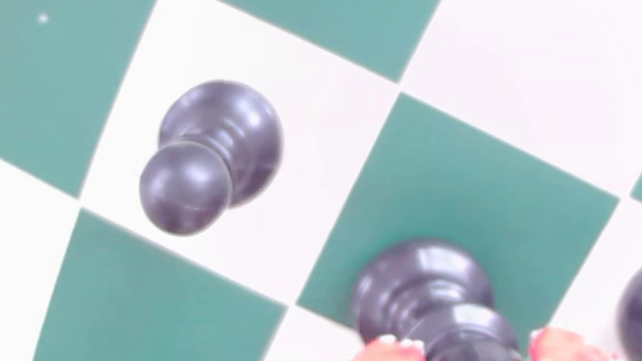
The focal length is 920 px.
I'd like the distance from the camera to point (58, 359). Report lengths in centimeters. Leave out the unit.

14.7

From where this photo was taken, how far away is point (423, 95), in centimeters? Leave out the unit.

12.9

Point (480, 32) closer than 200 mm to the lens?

yep

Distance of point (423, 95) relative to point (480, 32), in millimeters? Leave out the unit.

12

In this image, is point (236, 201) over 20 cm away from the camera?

nope

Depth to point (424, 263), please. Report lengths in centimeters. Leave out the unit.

13.1

